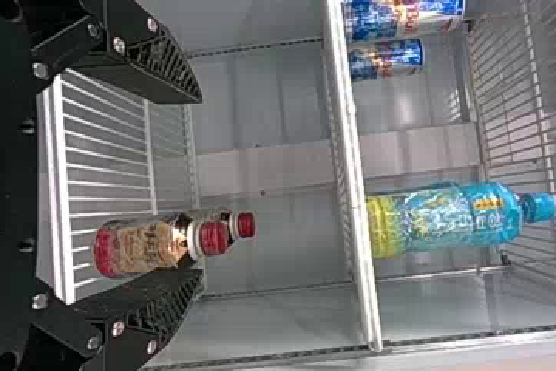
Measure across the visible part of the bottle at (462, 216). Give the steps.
Actual size ~ 6.3 cm
Opposite edges: (459, 186), (465, 246)
Apparent size = sqrt((465 - 459)**2 + (246 - 186)**2) = 60 px
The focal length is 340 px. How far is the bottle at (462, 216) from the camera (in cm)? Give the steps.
Depth = focal length * actual size / apparent size = 340 * 6.3 / 60 = 35.7 cm
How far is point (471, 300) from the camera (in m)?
0.452
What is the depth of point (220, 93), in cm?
67.7
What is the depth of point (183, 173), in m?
0.652
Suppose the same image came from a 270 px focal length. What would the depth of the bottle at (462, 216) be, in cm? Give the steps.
Depth = focal length * actual size / apparent size = 270 * 6.3 / 60 = 28.4 cm
